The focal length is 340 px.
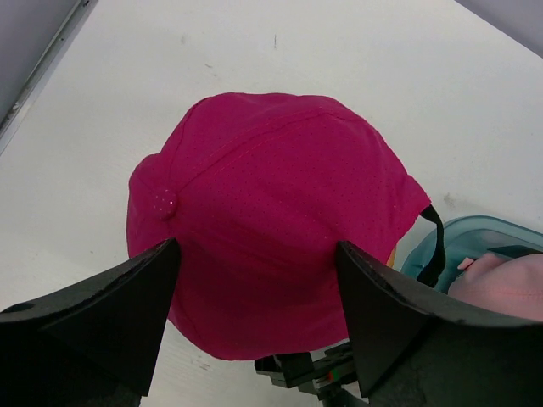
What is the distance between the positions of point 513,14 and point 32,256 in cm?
65.7

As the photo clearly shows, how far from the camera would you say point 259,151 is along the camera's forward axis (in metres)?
0.147

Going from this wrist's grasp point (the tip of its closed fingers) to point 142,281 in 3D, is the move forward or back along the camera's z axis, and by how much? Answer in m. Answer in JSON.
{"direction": "back", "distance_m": 0.042}

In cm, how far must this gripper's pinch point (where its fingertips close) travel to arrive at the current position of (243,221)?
1.5

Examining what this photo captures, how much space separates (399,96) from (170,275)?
0.395 metres

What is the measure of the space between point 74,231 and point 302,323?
291 mm

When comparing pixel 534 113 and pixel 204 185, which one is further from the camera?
pixel 534 113

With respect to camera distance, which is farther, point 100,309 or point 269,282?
point 269,282

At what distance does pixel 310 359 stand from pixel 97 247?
0.810 feet

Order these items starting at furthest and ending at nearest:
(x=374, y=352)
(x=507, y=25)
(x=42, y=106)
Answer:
(x=507, y=25) → (x=42, y=106) → (x=374, y=352)

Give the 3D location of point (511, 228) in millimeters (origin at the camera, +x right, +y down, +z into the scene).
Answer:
(254, 22, 347)

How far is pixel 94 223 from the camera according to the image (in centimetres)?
34.9

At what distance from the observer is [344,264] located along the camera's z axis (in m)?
0.131

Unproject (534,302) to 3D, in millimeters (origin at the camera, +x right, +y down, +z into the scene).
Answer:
(257, 92, 319)

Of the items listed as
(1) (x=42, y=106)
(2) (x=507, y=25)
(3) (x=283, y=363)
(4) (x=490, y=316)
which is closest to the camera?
(4) (x=490, y=316)

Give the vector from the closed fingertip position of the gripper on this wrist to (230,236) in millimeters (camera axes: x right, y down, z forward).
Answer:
(-12, -4, -6)

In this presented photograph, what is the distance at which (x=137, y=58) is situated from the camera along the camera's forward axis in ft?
1.212

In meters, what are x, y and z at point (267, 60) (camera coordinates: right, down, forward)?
(-0.002, -0.175, 0.397)

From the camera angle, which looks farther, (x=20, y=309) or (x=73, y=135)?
(x=73, y=135)

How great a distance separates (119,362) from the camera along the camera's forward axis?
0.297ft

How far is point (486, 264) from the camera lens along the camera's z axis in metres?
0.380

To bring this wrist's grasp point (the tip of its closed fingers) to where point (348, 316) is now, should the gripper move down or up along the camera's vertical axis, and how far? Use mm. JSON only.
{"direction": "down", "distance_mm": 25}

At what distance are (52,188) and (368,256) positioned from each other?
0.347 meters

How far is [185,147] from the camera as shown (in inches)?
5.84

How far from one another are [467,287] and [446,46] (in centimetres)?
31.6

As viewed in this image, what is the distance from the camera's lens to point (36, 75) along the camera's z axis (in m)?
0.355

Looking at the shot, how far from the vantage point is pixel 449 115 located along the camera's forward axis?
43.7cm
